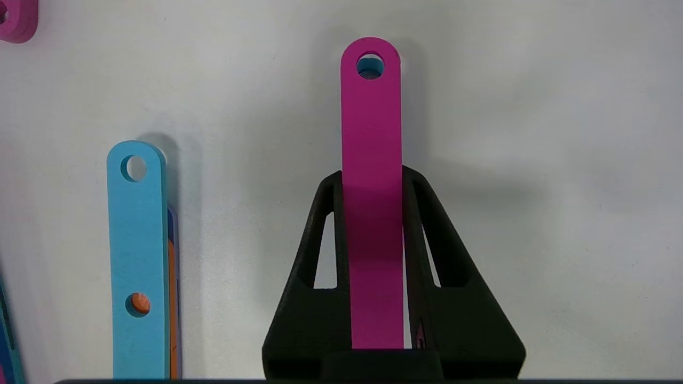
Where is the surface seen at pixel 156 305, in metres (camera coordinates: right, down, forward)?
(-0.068, 0.040, 0.126)

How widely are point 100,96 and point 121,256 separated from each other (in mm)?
62

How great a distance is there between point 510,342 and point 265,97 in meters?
0.109

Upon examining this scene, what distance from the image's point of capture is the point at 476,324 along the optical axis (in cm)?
7.5

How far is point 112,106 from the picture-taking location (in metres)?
0.132

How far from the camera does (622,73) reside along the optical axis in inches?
4.84

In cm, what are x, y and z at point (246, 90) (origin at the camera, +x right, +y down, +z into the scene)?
(-3.6, -4.0, 12.9)

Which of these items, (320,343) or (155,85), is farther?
(155,85)

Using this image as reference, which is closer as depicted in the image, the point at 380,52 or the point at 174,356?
the point at 380,52

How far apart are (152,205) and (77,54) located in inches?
2.65

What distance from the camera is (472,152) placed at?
0.127 meters

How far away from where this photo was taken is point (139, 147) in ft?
0.396

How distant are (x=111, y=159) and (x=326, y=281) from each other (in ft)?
0.291

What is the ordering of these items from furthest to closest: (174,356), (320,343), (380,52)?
(174,356) → (380,52) → (320,343)

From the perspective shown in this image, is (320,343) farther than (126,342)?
No

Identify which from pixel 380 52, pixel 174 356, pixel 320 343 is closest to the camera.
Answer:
pixel 320 343

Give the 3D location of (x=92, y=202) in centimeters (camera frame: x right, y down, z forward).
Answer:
(-9.9, 0.2, 13.6)

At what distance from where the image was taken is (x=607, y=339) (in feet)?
0.424

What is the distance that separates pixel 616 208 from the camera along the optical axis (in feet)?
0.414

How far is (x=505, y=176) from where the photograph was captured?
12.7 centimetres

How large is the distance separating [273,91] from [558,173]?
0.109 meters

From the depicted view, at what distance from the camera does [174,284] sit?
0.438 feet

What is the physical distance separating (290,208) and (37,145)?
0.338 ft
